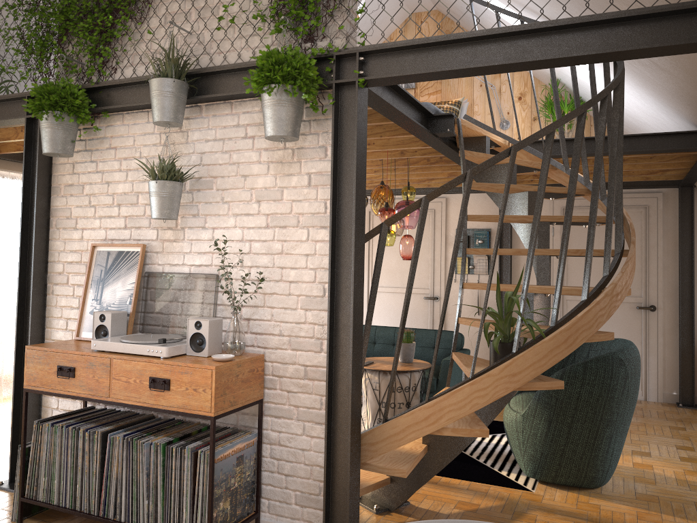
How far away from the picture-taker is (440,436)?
342cm

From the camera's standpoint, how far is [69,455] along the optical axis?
3.16 m

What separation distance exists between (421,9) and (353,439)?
251 inches

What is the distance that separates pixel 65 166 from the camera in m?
3.88

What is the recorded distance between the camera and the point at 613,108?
350cm

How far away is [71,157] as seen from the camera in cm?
386

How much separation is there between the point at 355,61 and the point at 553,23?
0.95 m

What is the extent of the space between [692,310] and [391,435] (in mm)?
4890

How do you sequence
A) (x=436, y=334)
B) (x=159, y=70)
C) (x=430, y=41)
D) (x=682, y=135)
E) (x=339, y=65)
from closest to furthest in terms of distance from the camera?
(x=430, y=41) < (x=339, y=65) < (x=159, y=70) < (x=682, y=135) < (x=436, y=334)

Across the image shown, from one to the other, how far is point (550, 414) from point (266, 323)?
2005mm

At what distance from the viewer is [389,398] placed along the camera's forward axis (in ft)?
10.2

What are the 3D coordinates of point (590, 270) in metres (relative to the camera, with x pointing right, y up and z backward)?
(1.28, -0.18, -3.19)

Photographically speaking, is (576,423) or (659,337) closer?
(576,423)

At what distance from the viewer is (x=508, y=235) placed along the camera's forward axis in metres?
7.28

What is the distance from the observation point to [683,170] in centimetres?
584

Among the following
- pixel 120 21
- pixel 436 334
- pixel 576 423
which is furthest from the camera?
pixel 436 334

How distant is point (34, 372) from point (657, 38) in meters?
3.44

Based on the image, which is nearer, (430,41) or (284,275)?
(430,41)

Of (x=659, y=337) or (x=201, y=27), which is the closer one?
(x=201, y=27)

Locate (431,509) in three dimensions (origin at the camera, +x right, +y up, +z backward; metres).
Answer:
(0.49, -1.63, -3.59)

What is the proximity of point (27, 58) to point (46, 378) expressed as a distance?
82.1 inches

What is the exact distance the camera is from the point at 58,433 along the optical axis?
126 inches

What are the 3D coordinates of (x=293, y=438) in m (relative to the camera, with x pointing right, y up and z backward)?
(-0.29, -1.05, -3.12)
